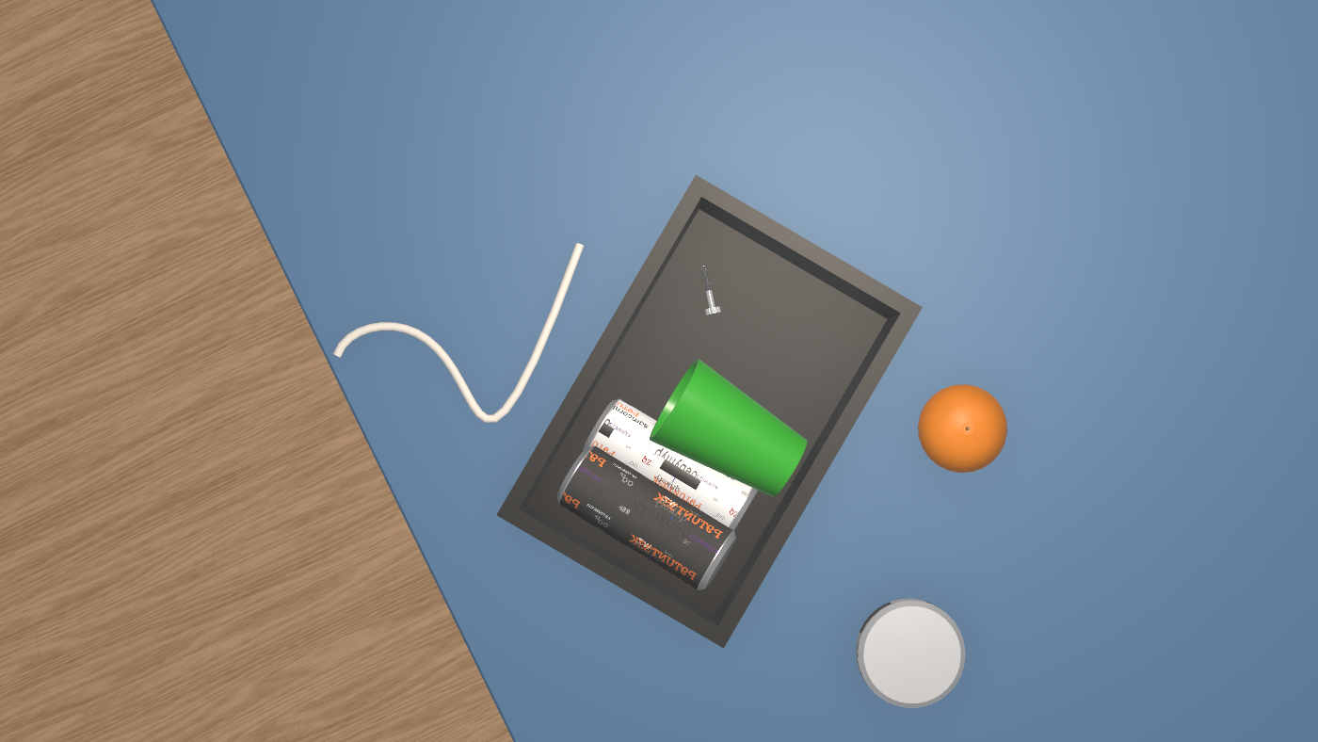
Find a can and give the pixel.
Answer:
(646, 517)

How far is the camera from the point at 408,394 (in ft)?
6.969

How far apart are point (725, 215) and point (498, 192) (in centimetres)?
20.1

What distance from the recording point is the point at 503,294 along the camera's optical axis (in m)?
2.126

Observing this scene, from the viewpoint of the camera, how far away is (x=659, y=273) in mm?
2075

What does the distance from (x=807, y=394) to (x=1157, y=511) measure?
29.7cm

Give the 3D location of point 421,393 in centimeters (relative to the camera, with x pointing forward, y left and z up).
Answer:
(212.4, 19.2, -1.8)

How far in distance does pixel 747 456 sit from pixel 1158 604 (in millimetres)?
376

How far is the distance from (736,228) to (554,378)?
190 millimetres

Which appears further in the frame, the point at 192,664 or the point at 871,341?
the point at 192,664

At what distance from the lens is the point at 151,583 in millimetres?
2902

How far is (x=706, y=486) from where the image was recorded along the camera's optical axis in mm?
2032

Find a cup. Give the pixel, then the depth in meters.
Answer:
(728, 431), 1.994 meters

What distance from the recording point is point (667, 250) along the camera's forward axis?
6.582 feet

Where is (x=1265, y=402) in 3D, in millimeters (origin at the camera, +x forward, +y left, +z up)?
(2123, -489, -25)

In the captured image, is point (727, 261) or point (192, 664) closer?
point (727, 261)

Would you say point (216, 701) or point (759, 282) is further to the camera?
point (216, 701)

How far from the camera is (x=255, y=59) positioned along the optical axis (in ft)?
6.987

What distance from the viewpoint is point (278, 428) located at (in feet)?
9.531
